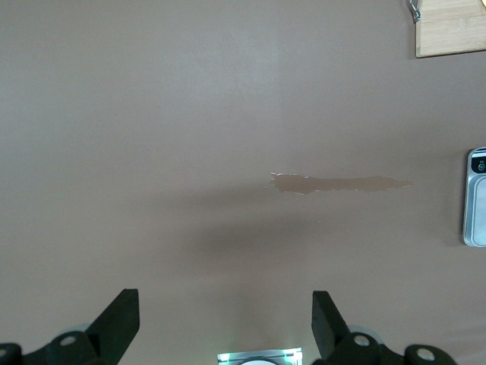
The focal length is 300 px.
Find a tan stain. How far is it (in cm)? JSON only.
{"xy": [291, 182], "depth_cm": 58.6}
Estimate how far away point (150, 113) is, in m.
0.557
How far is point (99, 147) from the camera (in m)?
0.571
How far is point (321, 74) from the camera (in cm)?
54.2
